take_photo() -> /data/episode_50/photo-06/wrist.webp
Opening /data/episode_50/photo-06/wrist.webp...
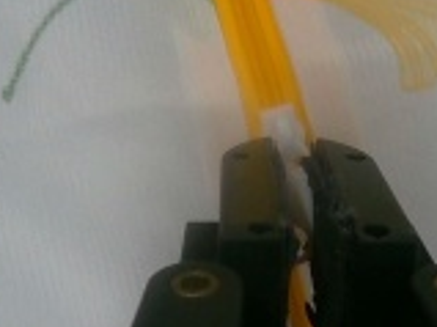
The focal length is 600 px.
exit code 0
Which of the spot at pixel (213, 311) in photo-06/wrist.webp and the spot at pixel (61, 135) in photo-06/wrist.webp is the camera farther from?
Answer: the spot at pixel (61, 135) in photo-06/wrist.webp
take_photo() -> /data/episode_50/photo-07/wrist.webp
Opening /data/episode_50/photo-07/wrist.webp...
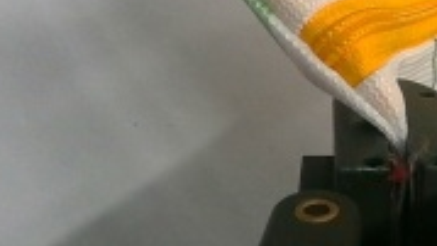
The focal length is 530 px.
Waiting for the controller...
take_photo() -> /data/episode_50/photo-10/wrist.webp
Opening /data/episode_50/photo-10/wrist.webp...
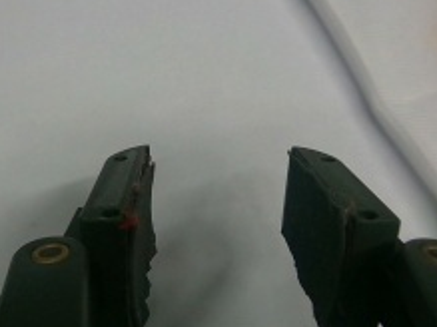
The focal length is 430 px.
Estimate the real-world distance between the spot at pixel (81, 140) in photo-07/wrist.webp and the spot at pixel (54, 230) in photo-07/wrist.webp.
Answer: 2.0 cm
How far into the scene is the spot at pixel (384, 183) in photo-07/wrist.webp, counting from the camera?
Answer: 7.9 cm
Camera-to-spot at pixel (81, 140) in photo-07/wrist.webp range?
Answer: 12.1 cm
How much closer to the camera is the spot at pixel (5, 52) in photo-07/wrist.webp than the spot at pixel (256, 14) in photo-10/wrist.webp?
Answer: 5.4 cm
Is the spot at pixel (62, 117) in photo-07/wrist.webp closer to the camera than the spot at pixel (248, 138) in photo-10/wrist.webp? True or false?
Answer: true
